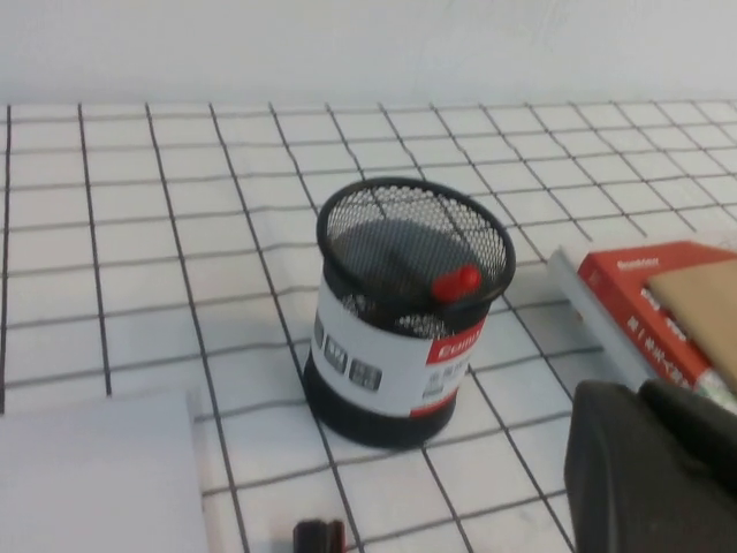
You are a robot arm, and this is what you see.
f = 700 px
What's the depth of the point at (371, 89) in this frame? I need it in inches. 23.9 in
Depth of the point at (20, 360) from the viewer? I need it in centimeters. 36.0 cm
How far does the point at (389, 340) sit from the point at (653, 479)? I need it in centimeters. 23.1 cm
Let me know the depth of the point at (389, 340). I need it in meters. 0.305 m
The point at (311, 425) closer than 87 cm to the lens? Yes
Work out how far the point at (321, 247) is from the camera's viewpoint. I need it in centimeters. 29.8 cm
